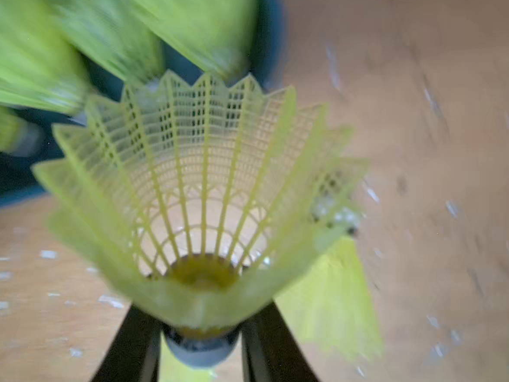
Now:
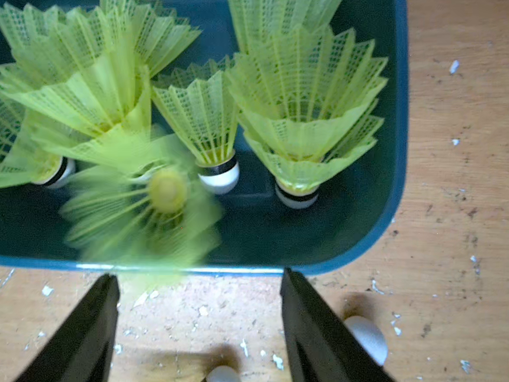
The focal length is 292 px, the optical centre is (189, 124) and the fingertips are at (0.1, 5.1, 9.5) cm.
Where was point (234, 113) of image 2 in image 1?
[139, 23]
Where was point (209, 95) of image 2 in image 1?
[103, 13]
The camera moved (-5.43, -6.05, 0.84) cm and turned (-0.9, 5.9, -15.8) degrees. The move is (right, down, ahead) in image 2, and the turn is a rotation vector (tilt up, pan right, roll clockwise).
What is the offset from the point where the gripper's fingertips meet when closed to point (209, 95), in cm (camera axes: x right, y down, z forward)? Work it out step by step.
Same point in image 1: (103, 13)
Lens distortion: small
With the camera's turn undone = (103, 13) rotated by (0.9, -5.9, 15.8) degrees = (105, -20)
Disparity in y = -20 - 95 = -115 px
Pixels from centre = -20 - 124 = -144 px
Depth = (focal length × move down - pixels from centre × move ahead) / disparity = (292 × (-6.05) - (-144) × 0.84) / (-115) = (-1766.6 - (-120.96)) / (-115) = -1645.64 / (-115) = 14.3 cm
Right of the camera = (x - centre x) × depth / focal length = (209 - 189) × 14.3 / 292 = 1.0 cm
Down from the camera = (y - centre y) × depth / focal length = (95 - 124) × 14.3 / 292 = -1.4 cm
Offset = (right, down, depth) - fingertips = (1.0, -1.4, 14.3) - (0.1, 5.1, 9.5) = (0.9, -6.5, 4.8) cm
Would the fingertips close on that exact spot? no
